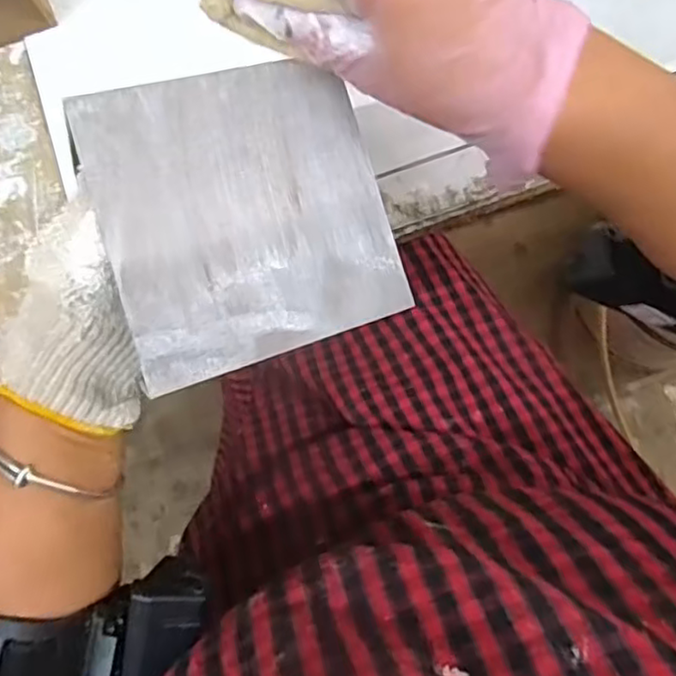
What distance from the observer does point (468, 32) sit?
207mm

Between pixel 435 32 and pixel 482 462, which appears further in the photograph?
pixel 482 462

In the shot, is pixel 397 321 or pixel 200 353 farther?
pixel 397 321

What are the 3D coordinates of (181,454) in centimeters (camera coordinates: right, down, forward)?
(-24.1, 17.0, 106.0)

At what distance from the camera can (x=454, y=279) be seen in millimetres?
478

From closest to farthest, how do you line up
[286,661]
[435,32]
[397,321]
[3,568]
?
[435,32]
[286,661]
[3,568]
[397,321]

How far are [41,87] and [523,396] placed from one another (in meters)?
0.371

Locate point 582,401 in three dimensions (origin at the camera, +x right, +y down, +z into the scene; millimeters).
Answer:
(164, 39, 451)

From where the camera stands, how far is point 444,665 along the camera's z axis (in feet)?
0.727

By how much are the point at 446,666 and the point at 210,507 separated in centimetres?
30.3

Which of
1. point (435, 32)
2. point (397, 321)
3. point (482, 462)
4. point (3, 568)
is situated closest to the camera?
point (435, 32)

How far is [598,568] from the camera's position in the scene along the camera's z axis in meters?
0.244

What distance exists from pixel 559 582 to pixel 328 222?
153 mm

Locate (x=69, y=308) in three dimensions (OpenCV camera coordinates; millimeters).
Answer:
(-97, -12, 240)

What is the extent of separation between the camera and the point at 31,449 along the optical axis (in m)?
0.267

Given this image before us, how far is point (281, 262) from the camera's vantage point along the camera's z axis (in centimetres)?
25.2

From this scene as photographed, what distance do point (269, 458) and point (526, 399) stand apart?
18.3 cm

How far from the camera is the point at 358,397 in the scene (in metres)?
0.458

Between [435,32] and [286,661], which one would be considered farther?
[286,661]

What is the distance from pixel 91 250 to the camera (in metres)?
0.235

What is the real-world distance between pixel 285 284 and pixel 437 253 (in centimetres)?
25.7

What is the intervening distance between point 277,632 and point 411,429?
0.211 metres

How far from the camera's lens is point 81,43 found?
1.367 ft
